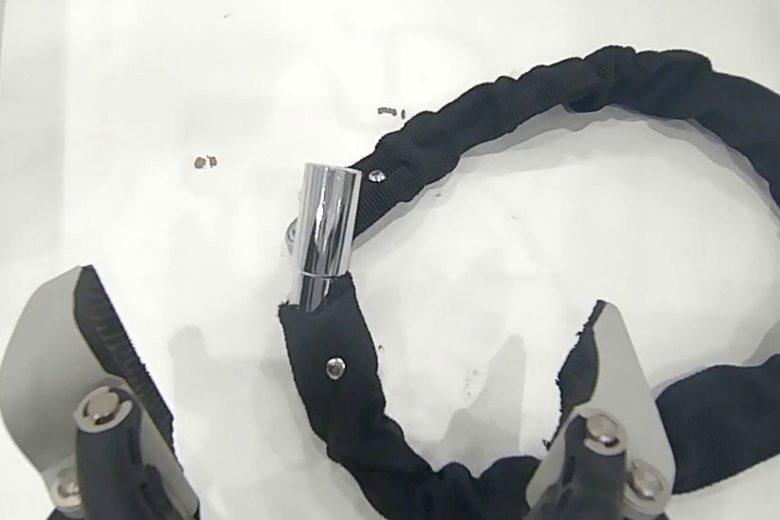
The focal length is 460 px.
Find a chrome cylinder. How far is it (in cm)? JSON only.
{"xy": [321, 254], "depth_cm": 13.9}
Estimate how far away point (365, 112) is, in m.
0.19
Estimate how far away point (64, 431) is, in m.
0.08
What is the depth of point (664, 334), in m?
0.17
